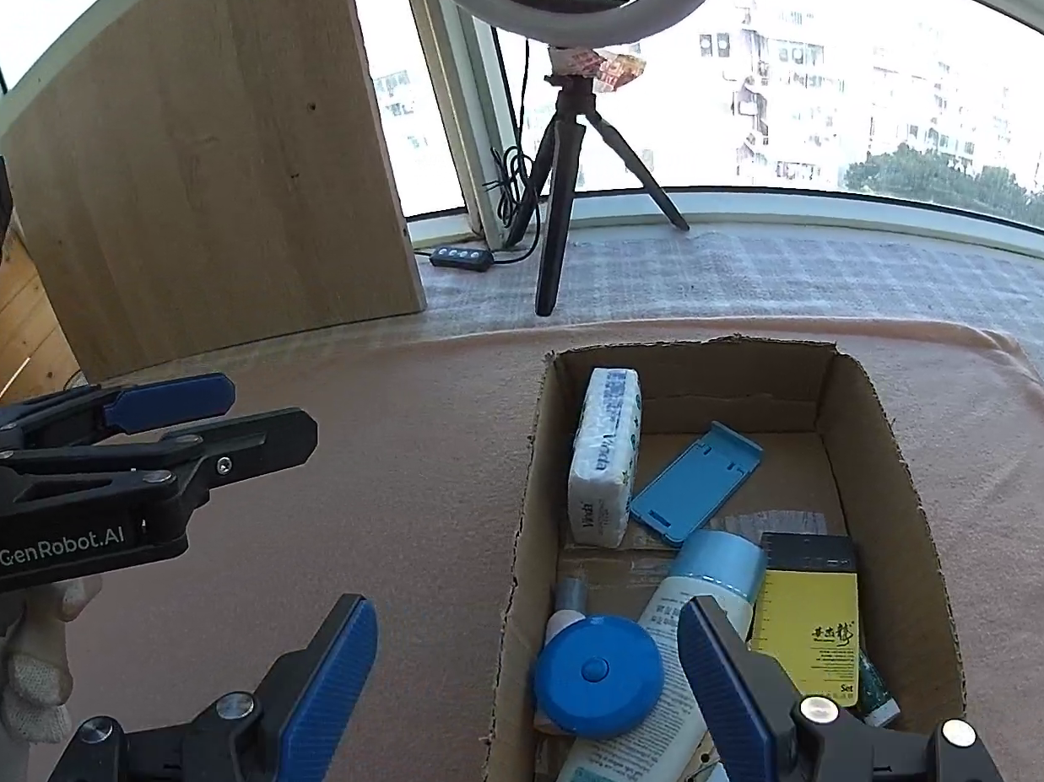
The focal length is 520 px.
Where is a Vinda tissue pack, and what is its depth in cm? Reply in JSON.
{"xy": [604, 455], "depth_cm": 22.6}
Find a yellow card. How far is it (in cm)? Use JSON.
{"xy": [810, 627], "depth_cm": 19.6}
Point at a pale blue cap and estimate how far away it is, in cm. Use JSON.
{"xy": [721, 562], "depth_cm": 21.5}
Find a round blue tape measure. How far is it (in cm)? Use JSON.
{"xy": [597, 670], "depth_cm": 18.4}
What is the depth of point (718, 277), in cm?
40.9
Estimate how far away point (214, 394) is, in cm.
19.4
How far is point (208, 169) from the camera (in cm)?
36.1
